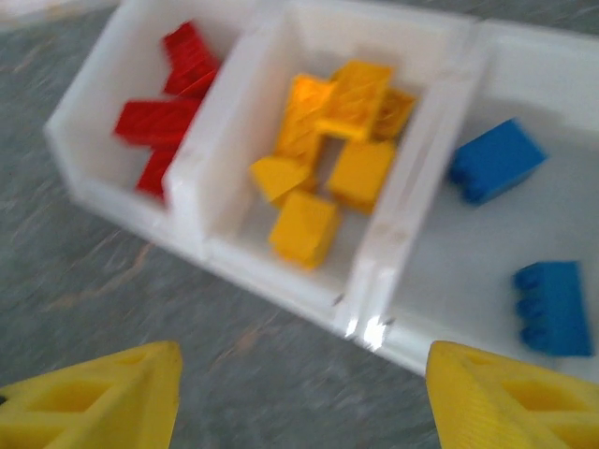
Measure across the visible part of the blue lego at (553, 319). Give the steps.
Actual size ≈ 4.7 cm
Opposite edges: (544, 262), (559, 355)
Apparent size = √((559 − 544)² + (355 − 262)²) = 94 px
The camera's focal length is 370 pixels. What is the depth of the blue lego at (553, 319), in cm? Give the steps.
Depth = focal length × actual size / apparent size = 370 × 4.7 / 94 = 18.5 cm
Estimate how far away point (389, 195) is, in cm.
17.7
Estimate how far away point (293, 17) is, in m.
0.23
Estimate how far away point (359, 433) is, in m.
0.22
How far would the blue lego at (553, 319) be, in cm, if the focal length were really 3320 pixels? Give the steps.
Depth = focal length × actual size / apparent size = 3320 × 4.7 / 94 = 166.0 cm
